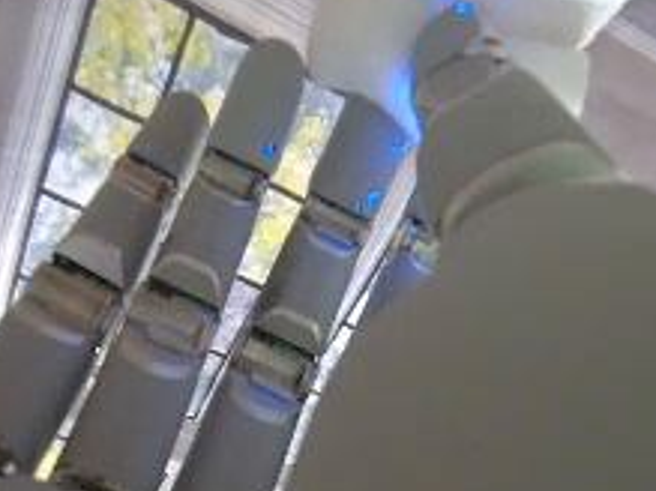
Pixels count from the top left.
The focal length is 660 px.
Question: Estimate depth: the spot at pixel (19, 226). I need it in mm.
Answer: ~442 millimetres

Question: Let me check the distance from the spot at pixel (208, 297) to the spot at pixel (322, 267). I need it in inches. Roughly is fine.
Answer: ~1 inch

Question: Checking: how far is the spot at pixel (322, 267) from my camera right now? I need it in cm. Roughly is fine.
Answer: ~13 centimetres

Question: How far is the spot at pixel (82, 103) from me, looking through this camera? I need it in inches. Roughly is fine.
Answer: ~16 inches

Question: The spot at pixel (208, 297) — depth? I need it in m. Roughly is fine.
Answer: ~0.11 metres

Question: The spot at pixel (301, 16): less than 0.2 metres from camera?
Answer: No

